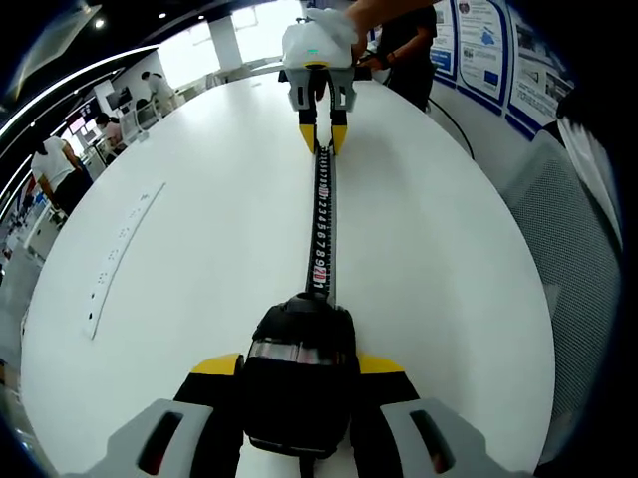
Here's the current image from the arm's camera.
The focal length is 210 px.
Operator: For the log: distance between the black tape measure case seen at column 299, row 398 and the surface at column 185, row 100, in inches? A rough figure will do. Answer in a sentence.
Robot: The distance from the black tape measure case seen at column 299, row 398 to the surface at column 185, row 100 is 192 inches.
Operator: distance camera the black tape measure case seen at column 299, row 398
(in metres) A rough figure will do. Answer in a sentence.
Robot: The camera is separated from the black tape measure case seen at column 299, row 398 by 0.06 metres.
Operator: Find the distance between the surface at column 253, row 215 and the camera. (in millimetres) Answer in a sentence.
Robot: The surface at column 253, row 215 sits 229 millimetres from the camera.
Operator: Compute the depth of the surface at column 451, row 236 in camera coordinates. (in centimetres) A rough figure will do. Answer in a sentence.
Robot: Looking through the camera, the surface at column 451, row 236 is about 19 centimetres away.
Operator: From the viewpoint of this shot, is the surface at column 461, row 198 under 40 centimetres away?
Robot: yes
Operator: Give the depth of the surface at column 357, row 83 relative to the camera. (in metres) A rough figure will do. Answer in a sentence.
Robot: Looking through the camera, the surface at column 357, row 83 is about 0.66 metres away.
